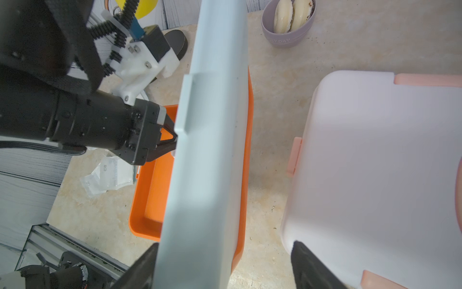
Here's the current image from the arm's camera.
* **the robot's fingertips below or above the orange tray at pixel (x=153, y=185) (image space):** below
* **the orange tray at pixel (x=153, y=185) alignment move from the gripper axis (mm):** left by 148, down by 107
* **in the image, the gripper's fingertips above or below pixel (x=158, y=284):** above
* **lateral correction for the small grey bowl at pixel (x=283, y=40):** right
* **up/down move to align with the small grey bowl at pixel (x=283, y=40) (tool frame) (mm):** up by 134
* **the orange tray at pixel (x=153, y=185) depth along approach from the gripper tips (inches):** 7.5
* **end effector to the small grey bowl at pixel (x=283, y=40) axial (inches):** 14.2
